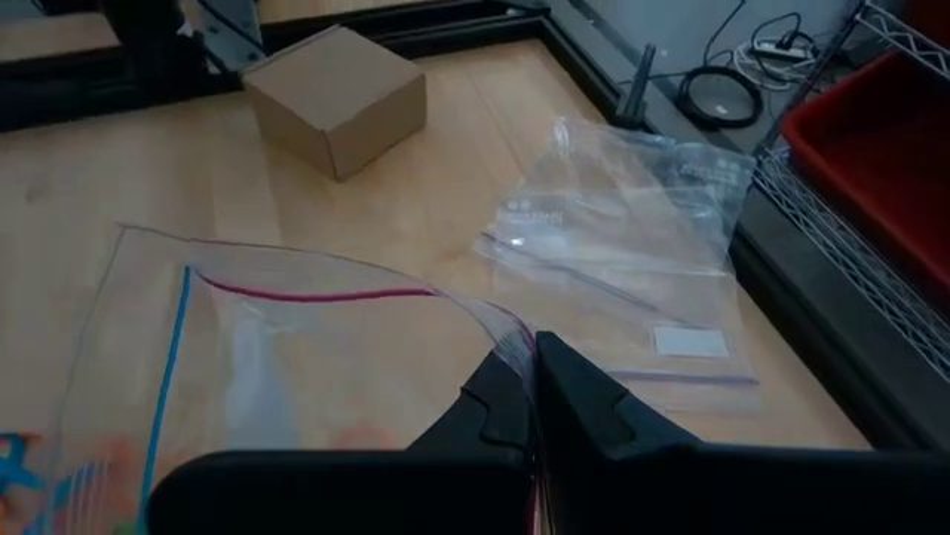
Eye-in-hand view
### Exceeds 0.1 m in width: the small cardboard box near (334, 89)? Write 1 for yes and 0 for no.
1

